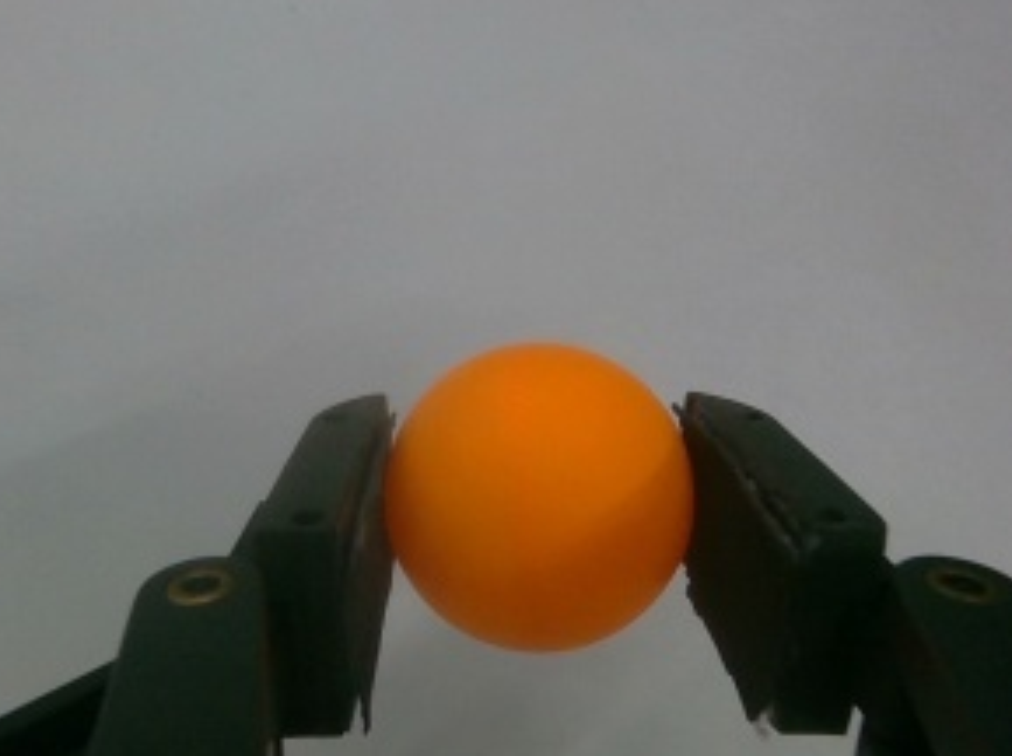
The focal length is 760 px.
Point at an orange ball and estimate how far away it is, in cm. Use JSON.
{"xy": [537, 474], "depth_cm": 7.5}
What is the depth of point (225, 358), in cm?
19.1
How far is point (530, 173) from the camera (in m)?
0.246
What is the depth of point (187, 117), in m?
0.227
